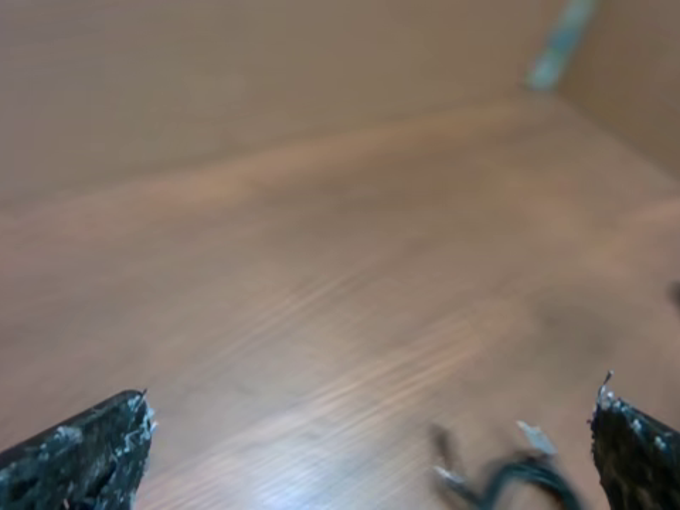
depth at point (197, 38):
54.0 centimeters.
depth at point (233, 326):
48.5 centimeters.
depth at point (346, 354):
48.2 centimeters.
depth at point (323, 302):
52.2 centimeters.
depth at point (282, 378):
45.5 centimeters.
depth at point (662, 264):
66.0 centimeters.
